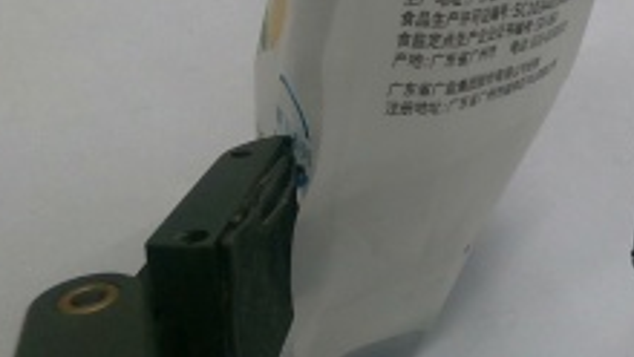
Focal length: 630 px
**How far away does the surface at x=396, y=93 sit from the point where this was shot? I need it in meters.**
It's roughly 0.093 meters from the lens.

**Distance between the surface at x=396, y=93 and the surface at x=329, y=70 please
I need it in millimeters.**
Somewhere around 11 millimeters.

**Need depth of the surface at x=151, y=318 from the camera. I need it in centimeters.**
The depth is 7.4 centimeters.

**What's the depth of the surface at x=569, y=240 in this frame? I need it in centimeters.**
It's roughly 15.6 centimeters from the lens.

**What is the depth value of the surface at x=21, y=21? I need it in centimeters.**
Around 18.4 centimeters.

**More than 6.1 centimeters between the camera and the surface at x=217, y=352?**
yes

